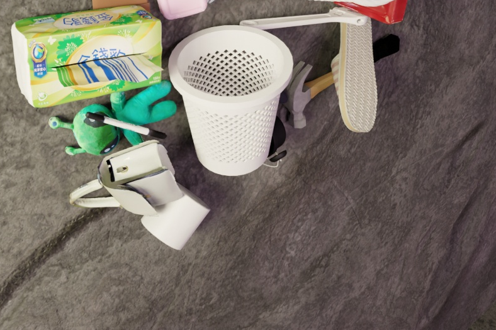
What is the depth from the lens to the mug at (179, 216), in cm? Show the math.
Edges: (192, 193), (157, 238)
Physical size across the line of sight ≈ 10.5 cm
Apparent size = √((192 - 157)² + (238 - 193)²) = 57 px
Focal length ≈ 580 px
Depth = focal length · physical size / apparent size = 580 · 10.5 / 57 = 106.8 cm
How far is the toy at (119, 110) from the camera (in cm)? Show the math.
Edges: (48, 124), (171, 87)
Physical size across the line of sight ≈ 20.1 cm
Apparent size = √((171 - 48)² + (124 - 87)²) = 128 px
Depth = focal length · physical size / apparent size = 580 · 20.1 / 128 = 91.1 cm
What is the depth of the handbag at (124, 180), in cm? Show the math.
Edges: (69, 202), (171, 162)
Physical size across the line of sight ≈ 17.9 cm
Apparent size = √((171 - 69)² + (202 - 162)²) = 110 px
Depth = focal length · physical size / apparent size = 580 · 17.9 / 110 = 94.4 cm
